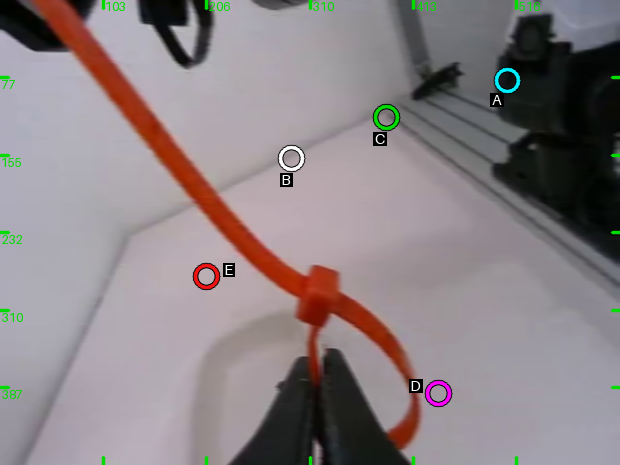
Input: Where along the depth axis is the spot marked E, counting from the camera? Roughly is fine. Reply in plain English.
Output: About 632 millimetres.
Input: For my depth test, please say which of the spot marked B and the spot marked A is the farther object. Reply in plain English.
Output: The spot marked B is deeper.
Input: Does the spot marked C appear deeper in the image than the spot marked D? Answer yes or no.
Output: Yes.
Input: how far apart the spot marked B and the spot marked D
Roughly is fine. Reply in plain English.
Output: About 664 millimetres apart.
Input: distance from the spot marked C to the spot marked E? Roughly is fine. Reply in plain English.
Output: Estimated: 521 millimetres.
